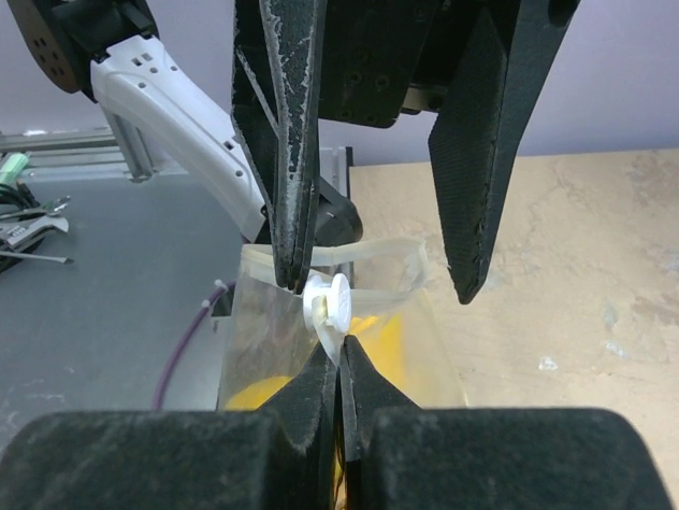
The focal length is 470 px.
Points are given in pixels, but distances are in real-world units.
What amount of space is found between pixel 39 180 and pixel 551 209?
2.398ft

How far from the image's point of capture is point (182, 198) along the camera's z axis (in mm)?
642

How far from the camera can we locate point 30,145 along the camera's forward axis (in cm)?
83.8

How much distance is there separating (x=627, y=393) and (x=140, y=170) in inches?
25.99

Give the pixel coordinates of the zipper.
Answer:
(364, 251)

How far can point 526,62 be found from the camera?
120 millimetres

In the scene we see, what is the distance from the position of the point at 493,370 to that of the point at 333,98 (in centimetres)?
34.9

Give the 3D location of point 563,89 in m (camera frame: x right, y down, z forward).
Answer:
(0.305, -0.224, 0.630)

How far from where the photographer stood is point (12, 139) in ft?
2.825

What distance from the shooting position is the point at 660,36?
1.906 feet

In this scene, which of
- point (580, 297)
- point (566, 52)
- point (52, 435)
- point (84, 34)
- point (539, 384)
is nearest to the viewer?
point (52, 435)

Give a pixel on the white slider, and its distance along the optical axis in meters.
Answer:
(327, 302), 0.120 meters

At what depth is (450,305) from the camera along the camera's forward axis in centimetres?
49.4

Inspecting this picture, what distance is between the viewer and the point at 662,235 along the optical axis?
54.3 cm

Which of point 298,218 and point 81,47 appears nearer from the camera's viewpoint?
point 298,218

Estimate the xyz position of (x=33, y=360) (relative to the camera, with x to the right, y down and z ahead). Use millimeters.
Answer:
(-311, 108, 472)

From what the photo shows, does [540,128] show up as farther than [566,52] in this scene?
Yes

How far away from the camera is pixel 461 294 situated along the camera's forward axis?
0.430ft

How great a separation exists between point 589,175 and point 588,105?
0.103 meters
